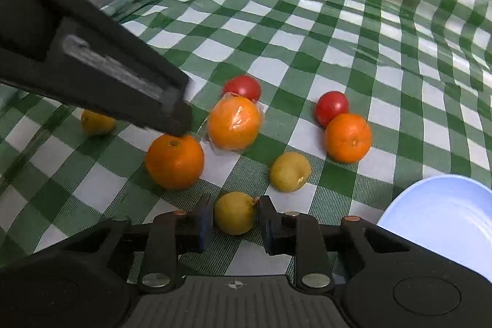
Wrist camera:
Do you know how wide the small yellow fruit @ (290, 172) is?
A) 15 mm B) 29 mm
B
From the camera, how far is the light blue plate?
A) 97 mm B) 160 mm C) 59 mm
B
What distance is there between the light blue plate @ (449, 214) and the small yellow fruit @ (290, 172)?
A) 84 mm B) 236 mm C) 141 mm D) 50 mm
C
